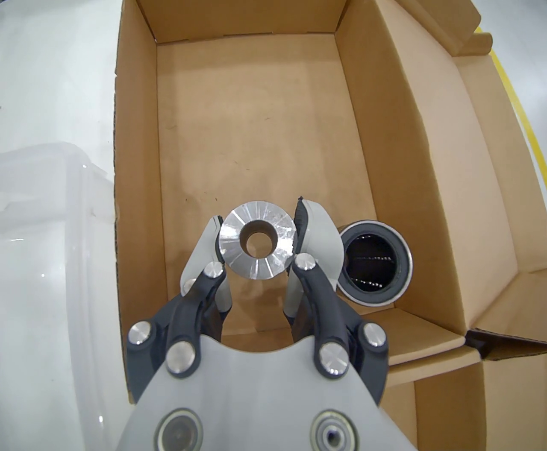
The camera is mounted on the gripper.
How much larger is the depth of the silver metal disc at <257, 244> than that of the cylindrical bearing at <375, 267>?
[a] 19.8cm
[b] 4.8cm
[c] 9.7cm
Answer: b
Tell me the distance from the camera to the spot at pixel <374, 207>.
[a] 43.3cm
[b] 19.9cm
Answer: b
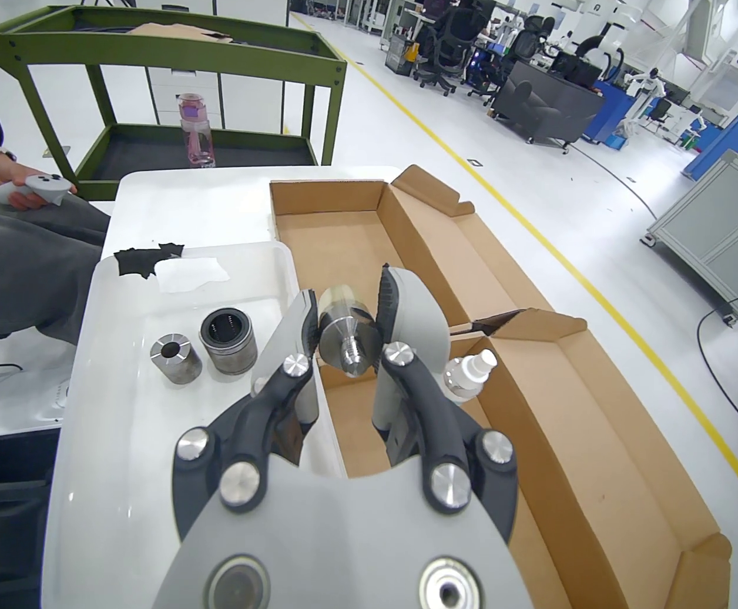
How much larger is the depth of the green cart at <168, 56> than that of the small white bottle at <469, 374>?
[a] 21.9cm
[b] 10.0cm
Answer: a
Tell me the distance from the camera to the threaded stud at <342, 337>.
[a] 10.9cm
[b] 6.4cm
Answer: a
